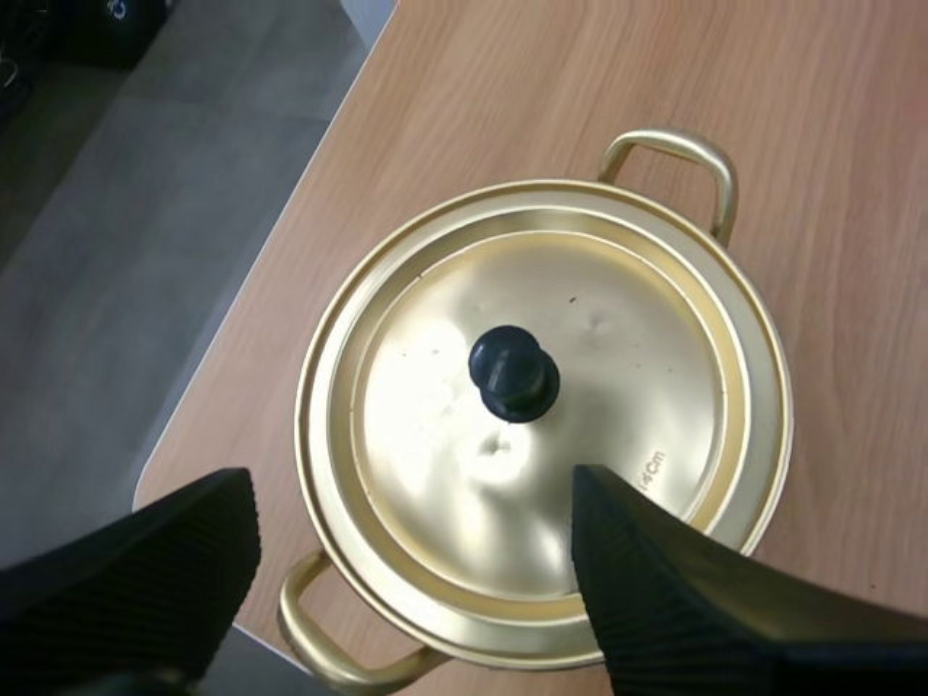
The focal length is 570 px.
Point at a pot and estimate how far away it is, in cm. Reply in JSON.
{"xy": [321, 435], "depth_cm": 20.8}
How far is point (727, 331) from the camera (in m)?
0.19
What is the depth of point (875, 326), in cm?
24.0
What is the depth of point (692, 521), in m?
0.17
